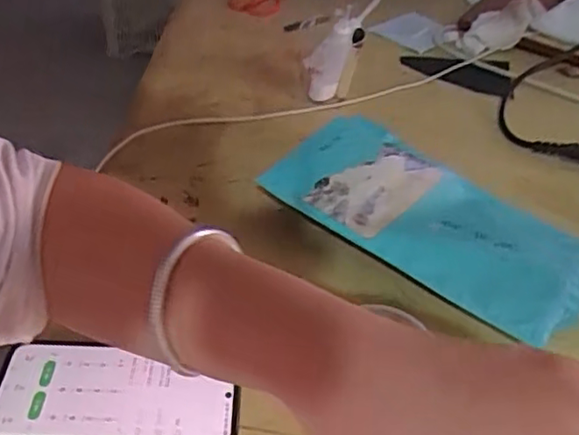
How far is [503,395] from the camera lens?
167mm

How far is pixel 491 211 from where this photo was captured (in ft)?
1.769

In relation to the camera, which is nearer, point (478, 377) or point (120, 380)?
point (478, 377)

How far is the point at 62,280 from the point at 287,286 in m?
0.137

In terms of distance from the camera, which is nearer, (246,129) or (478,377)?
(478,377)

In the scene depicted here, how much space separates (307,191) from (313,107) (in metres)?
0.176

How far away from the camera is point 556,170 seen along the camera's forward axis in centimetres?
62.3

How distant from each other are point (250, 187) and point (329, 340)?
0.369 m

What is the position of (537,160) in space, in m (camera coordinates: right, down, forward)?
(0.254, -0.058, 0.628)

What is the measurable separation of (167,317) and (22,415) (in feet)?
0.616

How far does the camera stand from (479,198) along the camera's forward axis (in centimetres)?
56.1

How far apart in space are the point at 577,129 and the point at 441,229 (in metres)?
0.330

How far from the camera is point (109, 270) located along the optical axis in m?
0.292

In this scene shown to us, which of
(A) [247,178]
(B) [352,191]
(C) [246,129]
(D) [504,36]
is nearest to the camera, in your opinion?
(B) [352,191]

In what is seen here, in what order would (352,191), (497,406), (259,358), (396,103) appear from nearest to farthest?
(497,406) → (259,358) → (352,191) → (396,103)

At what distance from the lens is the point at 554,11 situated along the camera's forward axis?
76.6cm

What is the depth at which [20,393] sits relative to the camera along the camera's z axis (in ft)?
1.261

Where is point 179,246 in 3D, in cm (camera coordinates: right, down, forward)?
(-5.0, 1.3, 27.0)

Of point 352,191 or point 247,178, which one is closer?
point 352,191

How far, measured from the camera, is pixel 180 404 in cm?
38.4

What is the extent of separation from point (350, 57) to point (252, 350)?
0.458 metres

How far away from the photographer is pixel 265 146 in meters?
0.584

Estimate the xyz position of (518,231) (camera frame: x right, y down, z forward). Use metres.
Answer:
(0.194, 0.012, 0.518)
